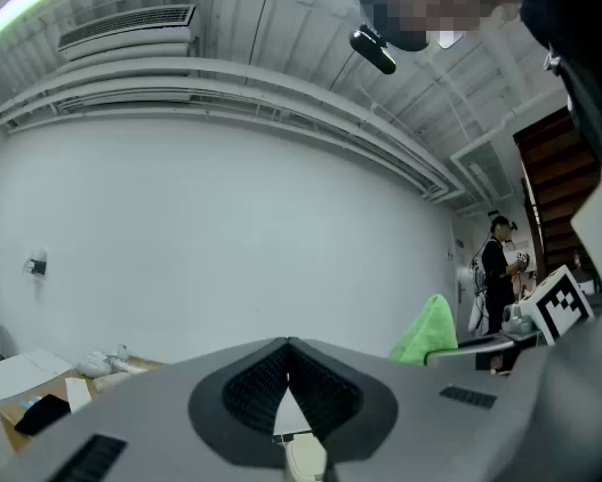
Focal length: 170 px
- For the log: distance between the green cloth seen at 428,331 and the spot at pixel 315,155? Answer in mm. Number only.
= 1726
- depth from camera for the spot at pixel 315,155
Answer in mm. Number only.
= 1623
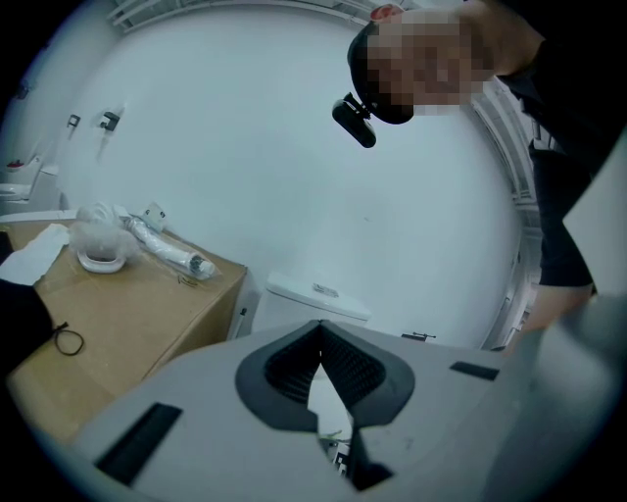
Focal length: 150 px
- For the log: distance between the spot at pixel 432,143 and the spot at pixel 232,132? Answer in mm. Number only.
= 1096
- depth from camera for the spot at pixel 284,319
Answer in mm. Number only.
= 405
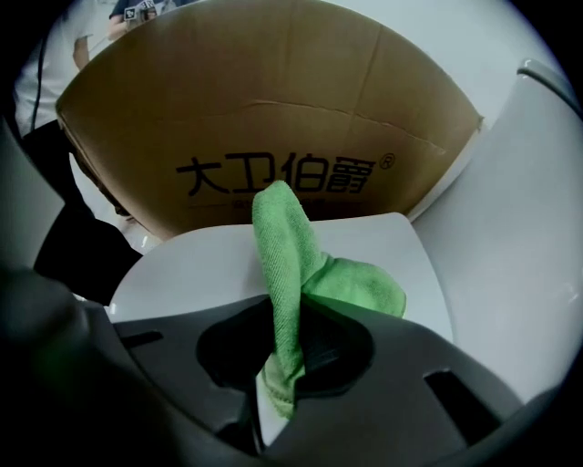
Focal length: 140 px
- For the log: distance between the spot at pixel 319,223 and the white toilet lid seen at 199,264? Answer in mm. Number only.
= 144
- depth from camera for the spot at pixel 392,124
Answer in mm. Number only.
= 143
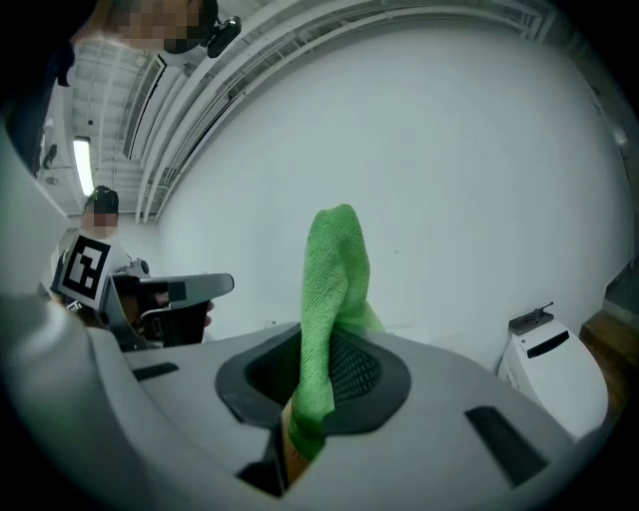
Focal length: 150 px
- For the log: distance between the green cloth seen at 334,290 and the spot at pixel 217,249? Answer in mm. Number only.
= 1470
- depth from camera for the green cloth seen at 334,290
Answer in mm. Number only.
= 95
